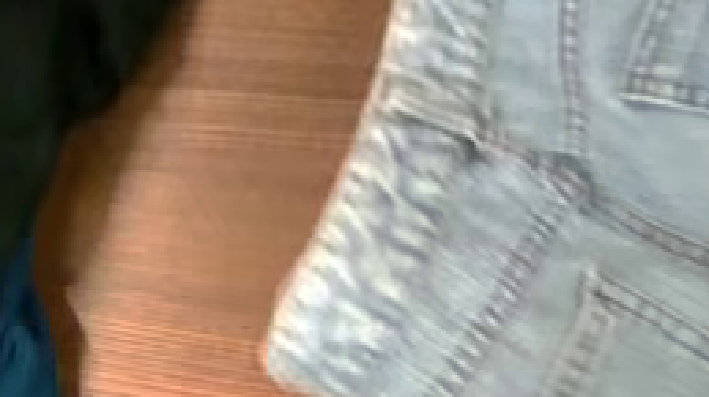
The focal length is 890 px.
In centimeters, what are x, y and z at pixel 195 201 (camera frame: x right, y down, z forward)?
(-6.7, 0.2, 37.6)

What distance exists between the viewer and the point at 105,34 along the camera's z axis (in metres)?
0.339

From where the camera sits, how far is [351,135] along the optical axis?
377 mm

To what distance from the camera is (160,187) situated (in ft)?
1.233

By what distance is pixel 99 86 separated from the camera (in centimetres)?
34.2

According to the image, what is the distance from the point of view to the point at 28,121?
0.320m

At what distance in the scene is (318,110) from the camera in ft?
1.238

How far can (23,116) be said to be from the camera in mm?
319

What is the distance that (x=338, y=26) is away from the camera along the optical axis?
379mm

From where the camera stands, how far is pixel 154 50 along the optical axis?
37.8 cm
